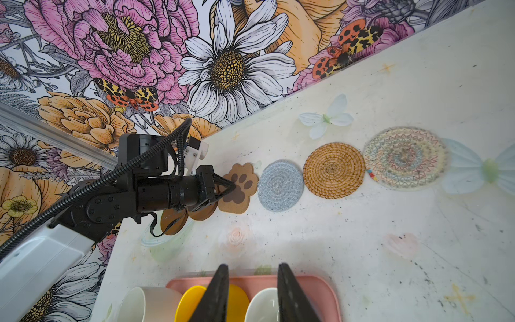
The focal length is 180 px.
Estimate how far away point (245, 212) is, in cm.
40.4
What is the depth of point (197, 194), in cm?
35.3
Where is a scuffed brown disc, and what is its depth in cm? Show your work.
Pixel: (335, 163)
Edges: (334, 142), (334, 198)
Span in the image = 198 - 142 = 56 px
Physical span ≈ 10.5 cm
Distance = focal length × physical span / span in the image = 180 × 10.5 / 56 = 33.8 cm
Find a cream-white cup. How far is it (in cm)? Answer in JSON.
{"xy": [149, 304], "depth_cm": 30.7}
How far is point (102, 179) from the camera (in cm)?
23.2
